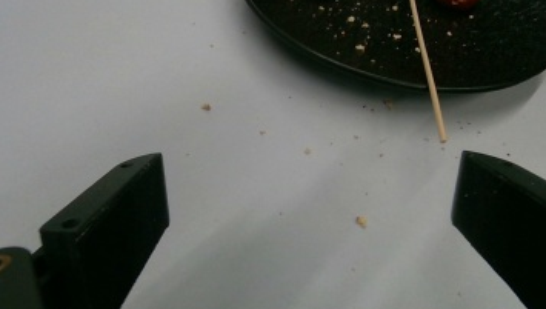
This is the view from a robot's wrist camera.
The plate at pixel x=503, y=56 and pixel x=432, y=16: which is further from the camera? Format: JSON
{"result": "pixel x=432, y=16"}
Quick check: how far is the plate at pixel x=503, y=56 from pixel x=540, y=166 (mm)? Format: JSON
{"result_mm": 66}
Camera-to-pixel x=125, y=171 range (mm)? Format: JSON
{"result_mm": 81}
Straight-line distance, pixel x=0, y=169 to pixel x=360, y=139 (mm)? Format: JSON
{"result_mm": 164}
